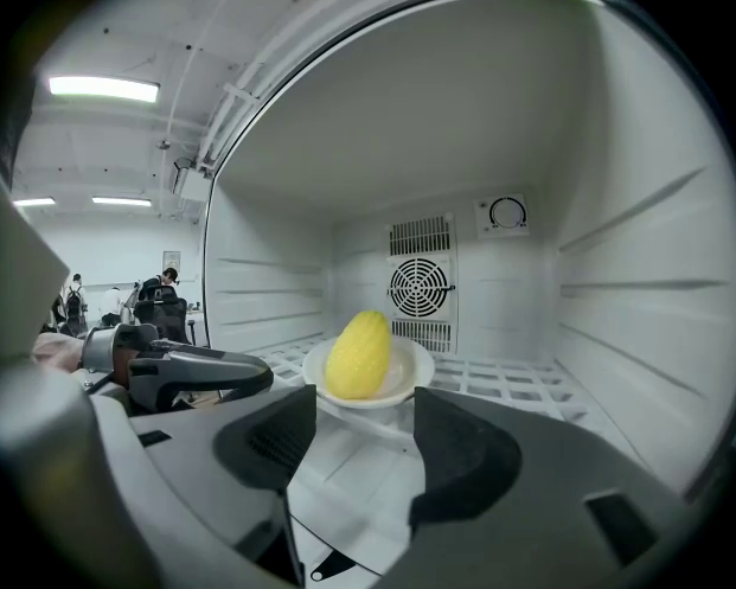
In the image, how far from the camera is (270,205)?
0.752 feet

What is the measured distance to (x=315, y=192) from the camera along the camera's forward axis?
0.228 metres

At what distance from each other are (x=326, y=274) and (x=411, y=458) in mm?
340

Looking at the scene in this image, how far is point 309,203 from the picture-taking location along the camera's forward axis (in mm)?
255

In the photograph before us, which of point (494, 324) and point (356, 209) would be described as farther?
point (356, 209)

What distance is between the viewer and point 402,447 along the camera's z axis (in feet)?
0.756

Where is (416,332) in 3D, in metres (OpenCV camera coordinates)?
(0.070, 0.055, 0.251)

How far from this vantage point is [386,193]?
23.6cm

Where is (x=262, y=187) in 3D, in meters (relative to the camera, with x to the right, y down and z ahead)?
(-0.139, -0.143, 0.198)

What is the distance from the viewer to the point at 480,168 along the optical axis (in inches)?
6.28

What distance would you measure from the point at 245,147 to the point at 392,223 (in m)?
0.213

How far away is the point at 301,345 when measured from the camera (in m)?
0.269

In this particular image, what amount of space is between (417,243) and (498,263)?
0.361ft

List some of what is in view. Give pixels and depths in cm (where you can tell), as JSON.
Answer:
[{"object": "open white fridge", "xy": [629, 290]}, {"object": "small white round plate", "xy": [421, 366]}, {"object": "round fan grille", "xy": [421, 288], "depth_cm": 24.2}, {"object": "white wire shelf", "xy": [512, 378]}]

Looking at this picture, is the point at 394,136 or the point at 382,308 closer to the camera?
the point at 394,136

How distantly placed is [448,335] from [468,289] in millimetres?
67

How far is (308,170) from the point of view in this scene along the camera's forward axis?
180 mm
